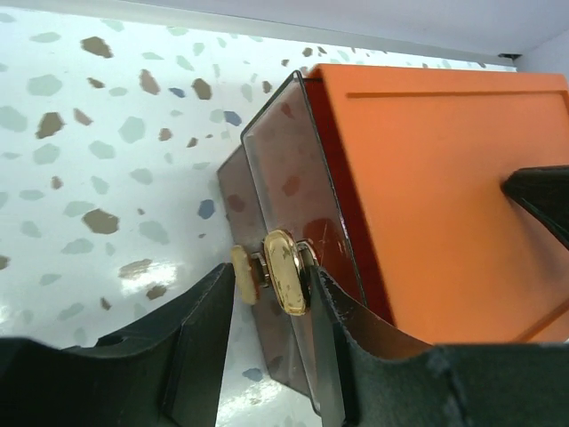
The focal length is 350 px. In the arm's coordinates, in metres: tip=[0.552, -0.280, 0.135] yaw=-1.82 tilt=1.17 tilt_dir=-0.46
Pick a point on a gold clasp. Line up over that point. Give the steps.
Gold clasp: at (284, 271)
Where the gripper would land: (271, 273)
Error right in the image ≈ 0.004 m
Error up in the image ≈ 0.001 m
Image right, in the arm's axes = (cos(yaw), sin(yaw)) = (cos(-1.82), sin(-1.82)) = (-0.247, -0.969)
Image up, in the arm's axes = (-sin(yaw), cos(yaw)) = (0.969, -0.247)
Move = error right × image right + error up × image up = 0.004 × (-0.247, -0.969) + 0.001 × (0.969, -0.247) = (0.000, -0.004) m
New position = tip + move = (0.552, -0.280) + (0.000, -0.004) = (0.552, -0.284) m
Length of the move = √(0.000² + (-0.004)²) = 0.004 m
Lined up to begin with (within 0.02 m)? 0.004 < 0.02, so yes
